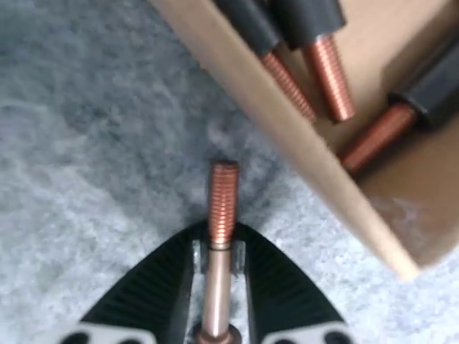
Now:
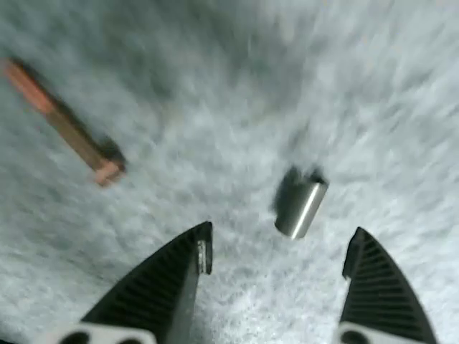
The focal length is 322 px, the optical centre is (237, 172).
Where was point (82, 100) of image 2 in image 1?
out of view
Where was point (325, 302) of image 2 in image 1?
out of view
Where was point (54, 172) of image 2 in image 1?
out of view
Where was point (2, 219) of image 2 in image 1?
out of view
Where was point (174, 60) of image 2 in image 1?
out of view
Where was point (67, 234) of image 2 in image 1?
out of view
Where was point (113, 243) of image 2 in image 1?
out of view
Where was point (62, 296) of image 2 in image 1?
out of view
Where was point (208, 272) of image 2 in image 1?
on the gripper
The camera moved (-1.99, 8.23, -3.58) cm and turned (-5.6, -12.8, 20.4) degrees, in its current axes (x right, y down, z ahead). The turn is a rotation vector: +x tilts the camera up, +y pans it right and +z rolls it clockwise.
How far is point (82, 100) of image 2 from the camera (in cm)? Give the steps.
In image 1: out of view, so can't triangulate
Depth by eye ~ 16.0 cm
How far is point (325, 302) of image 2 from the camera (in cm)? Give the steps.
In image 1: out of view, so can't triangulate
Depth by eye ~ 20.3 cm
